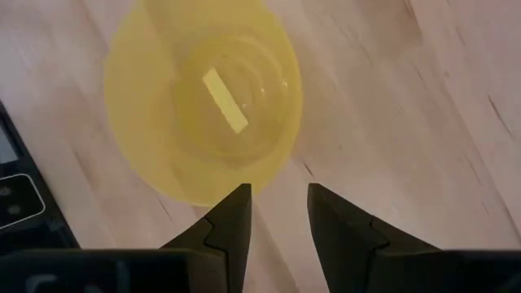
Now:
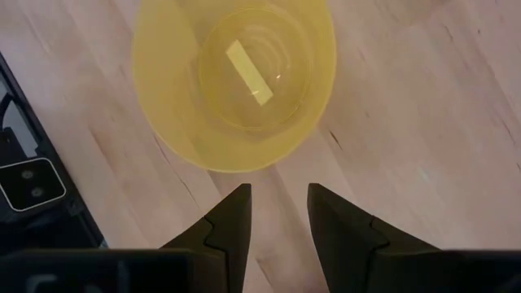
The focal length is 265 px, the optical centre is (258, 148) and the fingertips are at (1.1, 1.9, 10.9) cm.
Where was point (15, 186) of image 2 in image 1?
out of view
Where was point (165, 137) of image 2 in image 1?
[138, 168]
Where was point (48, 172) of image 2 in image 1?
[27, 189]
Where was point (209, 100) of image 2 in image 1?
[186, 125]
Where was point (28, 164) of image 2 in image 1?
[7, 180]
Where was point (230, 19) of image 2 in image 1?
[206, 47]
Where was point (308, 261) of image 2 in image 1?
[287, 289]
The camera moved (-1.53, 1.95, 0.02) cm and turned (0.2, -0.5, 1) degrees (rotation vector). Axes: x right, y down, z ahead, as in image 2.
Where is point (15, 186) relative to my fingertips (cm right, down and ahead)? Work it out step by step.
Match in image 1: out of view, so can't triangulate
Depth by eye ≈ 22.2 cm
Right of the camera ≈ -20.6 cm
Down from the camera ≈ 3.3 cm
From the fingertips = (right, down, depth) − fingertips = (-20.6, 3.3, 22.2) − (1.1, 1.9, 10.9) = (-21.7, 1.4, 11.3) cm
Would closing now pinch that exact spot? no
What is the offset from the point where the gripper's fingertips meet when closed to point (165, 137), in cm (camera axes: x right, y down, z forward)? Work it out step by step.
Match in image 1: (138, 168)
Lens distortion: small
With the camera's turn undone = (138, 168) rotated by (-0.2, 0.5, -1) degrees = (141, 171)
Disparity in y = 171 − 137 = 34 px
Pixels from centre = 171 − 148 = 23 px
Depth = (focal length × move down − pixels from centre × move ahead) ÷ disparity = (265 × 1.95 − 23 × 0.02) ÷ 34 = (516.75 − 0.46) ÷ 34 = 516.29 ÷ 34 = 15.2 cm
Right of the camera = (x − centre x) × depth ÷ focal length = (165 − 258) × 15.2 ÷ 265 = -5.3 cm
Down from the camera = (y − centre y) × depth ÷ focal length = (137 − 148) × 15.2 ÷ 265 = -0.6 cm
From the fingertips = (right, down, depth) − fingertips = (-5.3, -0.6, 15.2) − (1.1, 1.9, 10.9) = (-6.4, -2.5, 4.3) cm
Would closing now pinch that exact spot? no
